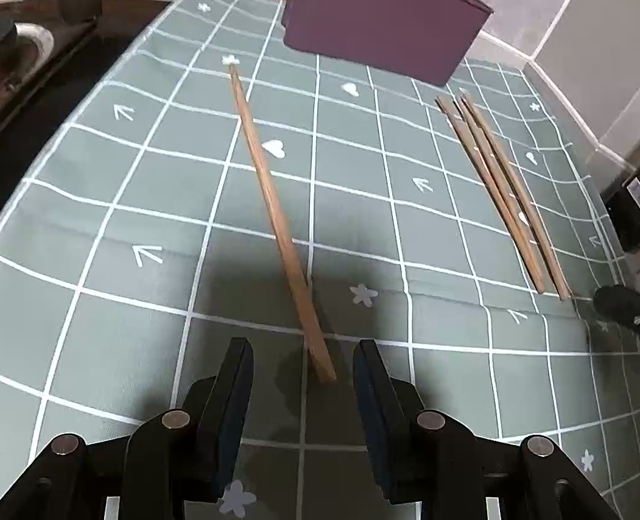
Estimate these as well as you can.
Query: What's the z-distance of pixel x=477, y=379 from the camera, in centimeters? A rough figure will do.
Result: 17
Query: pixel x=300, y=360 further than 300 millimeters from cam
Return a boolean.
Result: False
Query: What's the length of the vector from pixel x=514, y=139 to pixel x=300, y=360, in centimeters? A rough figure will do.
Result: 33
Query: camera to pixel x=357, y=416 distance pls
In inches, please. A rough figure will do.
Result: 6
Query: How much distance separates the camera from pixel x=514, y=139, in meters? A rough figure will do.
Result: 0.34
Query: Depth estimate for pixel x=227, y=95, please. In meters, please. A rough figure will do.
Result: 0.24
